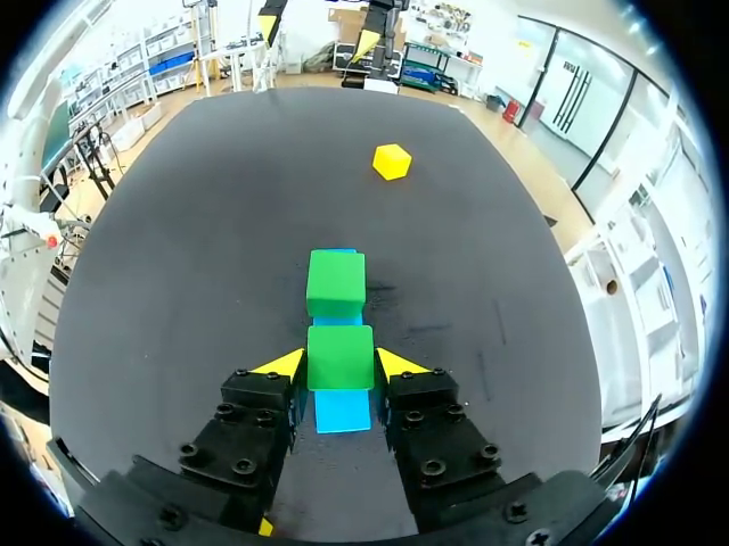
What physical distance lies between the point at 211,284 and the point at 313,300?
11.0cm

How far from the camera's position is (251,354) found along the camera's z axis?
153 mm

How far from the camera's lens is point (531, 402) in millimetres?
145

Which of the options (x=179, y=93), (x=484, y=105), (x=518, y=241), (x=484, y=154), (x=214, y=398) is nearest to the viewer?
(x=214, y=398)

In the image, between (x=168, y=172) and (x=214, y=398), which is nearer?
(x=214, y=398)

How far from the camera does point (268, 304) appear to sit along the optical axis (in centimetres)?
17.4

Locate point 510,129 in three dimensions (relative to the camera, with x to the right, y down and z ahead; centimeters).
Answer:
(263.1, -220.0, 277.4)

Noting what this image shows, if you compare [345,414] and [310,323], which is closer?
[345,414]

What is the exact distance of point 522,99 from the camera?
2662mm

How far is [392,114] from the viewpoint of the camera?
383 mm

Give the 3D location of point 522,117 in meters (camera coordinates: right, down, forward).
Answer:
(3.093, -2.620, 2.830)

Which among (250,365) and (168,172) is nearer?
(250,365)

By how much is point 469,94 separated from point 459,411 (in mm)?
5037

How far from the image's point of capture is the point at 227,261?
0.189 m

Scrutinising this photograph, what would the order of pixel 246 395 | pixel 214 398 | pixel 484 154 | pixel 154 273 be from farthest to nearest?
pixel 484 154
pixel 154 273
pixel 214 398
pixel 246 395

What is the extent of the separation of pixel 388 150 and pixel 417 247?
0.394ft

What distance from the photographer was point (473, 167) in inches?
12.48

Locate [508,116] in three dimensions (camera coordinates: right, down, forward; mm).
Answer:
(2859, -2648, 2969)

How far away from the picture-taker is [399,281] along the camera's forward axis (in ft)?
0.649

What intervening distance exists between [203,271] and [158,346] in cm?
7.7

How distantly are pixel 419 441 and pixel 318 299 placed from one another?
83 mm

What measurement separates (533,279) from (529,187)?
7.908 feet

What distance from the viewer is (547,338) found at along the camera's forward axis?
18.0cm
